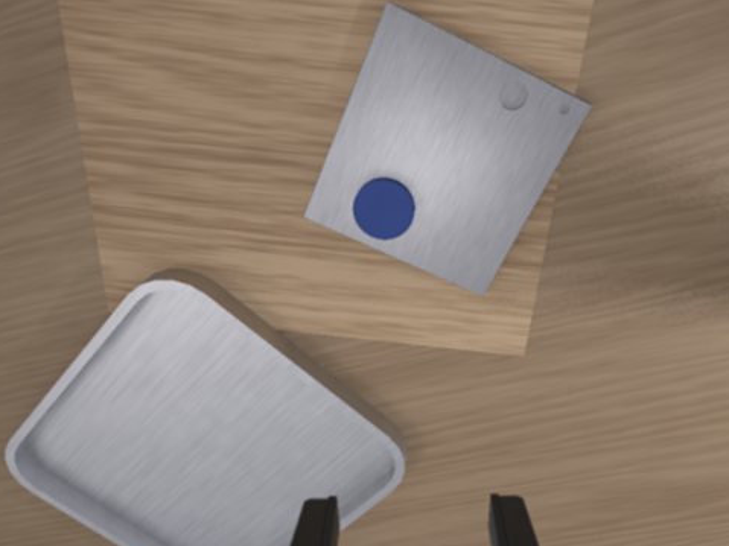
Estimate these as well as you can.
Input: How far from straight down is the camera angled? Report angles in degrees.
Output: 26 deg
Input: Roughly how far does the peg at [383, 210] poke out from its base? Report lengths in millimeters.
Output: 8 millimeters
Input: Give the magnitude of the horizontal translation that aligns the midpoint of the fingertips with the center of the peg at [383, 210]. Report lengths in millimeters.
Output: 44 millimeters
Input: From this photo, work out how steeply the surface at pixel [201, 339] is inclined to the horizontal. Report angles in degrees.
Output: 0 deg
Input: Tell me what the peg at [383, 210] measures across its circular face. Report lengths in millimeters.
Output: 41 millimeters
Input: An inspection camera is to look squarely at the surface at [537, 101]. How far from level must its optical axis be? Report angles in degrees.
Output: 90 deg
